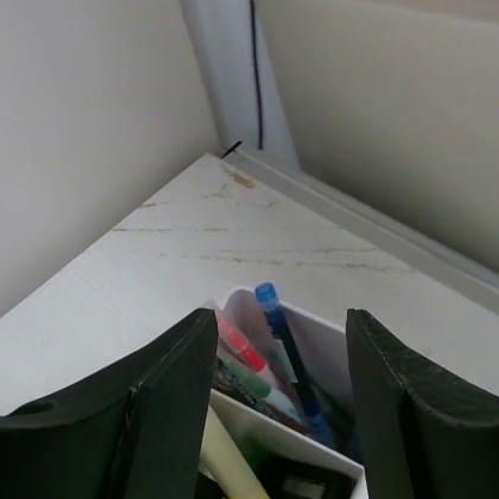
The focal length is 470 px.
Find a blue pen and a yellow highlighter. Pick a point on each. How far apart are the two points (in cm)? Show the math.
Blue pen: pixel (266, 294), depth ≈ 21.8 cm
Yellow highlighter: pixel (224, 460), depth ≈ 21.7 cm
Offset in the image plane ≈ 7.9 cm
Depth offset = 21.8 - 21.7 = 0.1 cm
Distance = √(offset in the image plane² + depth offset²) = √(7.9² + 0.1²) = 7.9 cm
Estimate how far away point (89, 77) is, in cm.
36.8
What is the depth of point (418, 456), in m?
0.062
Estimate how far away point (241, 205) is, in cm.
44.6
